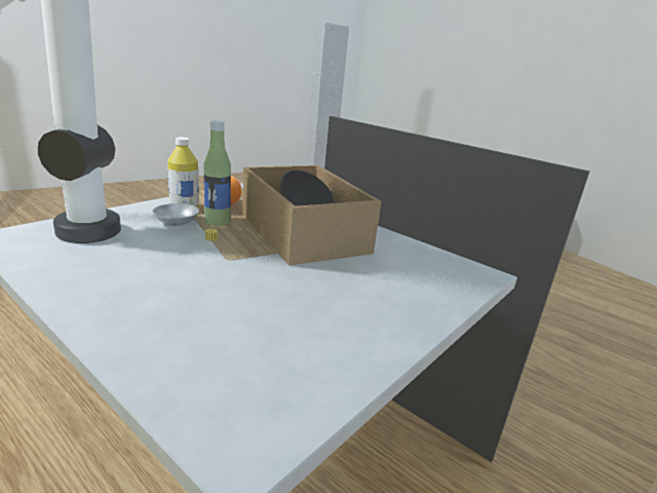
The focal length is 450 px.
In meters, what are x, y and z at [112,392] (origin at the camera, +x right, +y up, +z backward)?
(-0.258, -0.175, -0.534)

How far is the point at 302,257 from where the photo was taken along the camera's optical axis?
0.89 metres

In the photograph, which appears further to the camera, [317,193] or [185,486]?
[317,193]

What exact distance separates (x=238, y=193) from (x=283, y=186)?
0.17 meters

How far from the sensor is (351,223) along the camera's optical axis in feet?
3.00

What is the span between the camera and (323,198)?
107.3 cm

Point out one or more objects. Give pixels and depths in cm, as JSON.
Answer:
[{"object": "bowl", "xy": [176, 212], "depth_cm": 106.1}, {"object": "bottle", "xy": [183, 175], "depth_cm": 105.0}]

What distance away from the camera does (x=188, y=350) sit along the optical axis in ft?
2.03

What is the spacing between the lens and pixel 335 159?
1.62 metres

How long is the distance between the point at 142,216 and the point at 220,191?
0.21 meters

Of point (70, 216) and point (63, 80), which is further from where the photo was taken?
point (70, 216)

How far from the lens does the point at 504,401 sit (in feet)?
4.66

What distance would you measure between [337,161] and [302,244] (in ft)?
2.64

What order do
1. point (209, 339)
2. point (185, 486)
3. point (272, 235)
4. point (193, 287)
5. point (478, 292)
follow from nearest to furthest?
point (185, 486)
point (209, 339)
point (193, 287)
point (478, 292)
point (272, 235)

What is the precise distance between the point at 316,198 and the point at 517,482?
45.27 inches

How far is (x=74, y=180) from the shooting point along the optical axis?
0.86 metres

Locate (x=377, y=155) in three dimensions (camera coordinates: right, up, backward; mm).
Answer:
(164, 305, -1500)

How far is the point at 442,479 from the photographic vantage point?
1.43 meters
